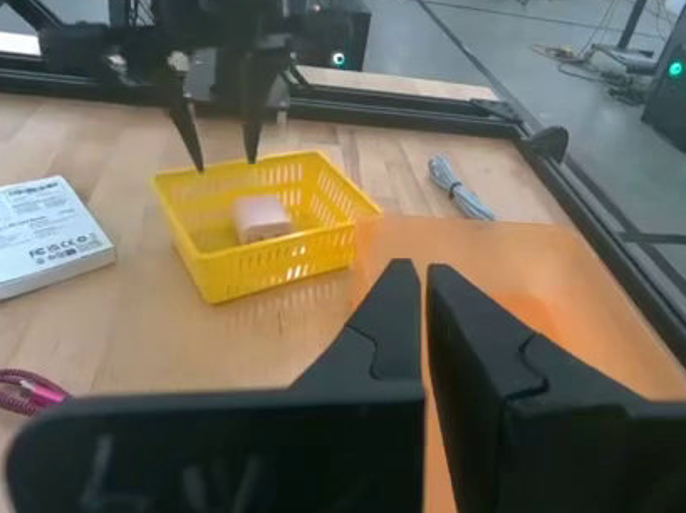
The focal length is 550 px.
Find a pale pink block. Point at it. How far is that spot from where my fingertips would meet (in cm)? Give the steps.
Where the fingertips would meet: pixel (434, 302), depth ≈ 10.9 cm
Pale pink block: pixel (262, 215), depth ≈ 44.8 cm
Forward = object depth - fingertip depth = 44.8 - 10.9 = 33.9 cm
Right of the fingertips ≈ -10.8 cm
Down from the fingertips ≈ -1.4 cm
Distance = sqrt(forward^2 + right^2 + down^2) = sqrt(33.9^2 + (-10.8)^2 + (-1.4)^2) = 35.6 cm
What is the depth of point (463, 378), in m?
0.08
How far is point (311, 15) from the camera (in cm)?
35.1
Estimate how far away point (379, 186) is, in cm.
57.9
